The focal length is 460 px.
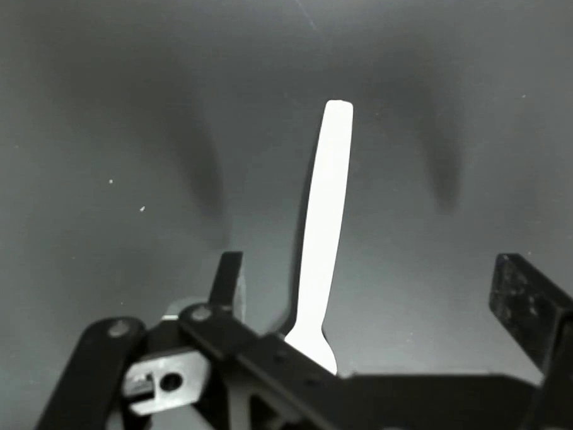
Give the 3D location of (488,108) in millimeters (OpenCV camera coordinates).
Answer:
(75, -39, 172)

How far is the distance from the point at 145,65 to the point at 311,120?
62 millimetres

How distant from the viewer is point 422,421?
0.080 metres

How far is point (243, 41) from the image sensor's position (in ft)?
0.532

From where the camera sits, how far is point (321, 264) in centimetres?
18.6

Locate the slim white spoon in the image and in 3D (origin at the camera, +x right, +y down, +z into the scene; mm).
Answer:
(324,220), at (15, 2, 181)

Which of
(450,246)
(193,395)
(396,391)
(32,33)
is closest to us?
(396,391)

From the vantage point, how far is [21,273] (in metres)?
0.188

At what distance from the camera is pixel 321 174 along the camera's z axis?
17.6cm

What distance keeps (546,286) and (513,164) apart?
62 millimetres

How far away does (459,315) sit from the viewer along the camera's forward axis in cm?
19.9

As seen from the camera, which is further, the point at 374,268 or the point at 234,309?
the point at 374,268

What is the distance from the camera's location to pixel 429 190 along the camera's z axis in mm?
181

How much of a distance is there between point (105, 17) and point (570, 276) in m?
0.207

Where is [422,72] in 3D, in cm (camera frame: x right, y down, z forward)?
(4.9, -5.1, 16.7)

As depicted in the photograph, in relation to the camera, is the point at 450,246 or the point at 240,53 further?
the point at 450,246

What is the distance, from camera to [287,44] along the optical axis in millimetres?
163

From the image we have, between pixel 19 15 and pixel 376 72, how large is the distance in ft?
0.409
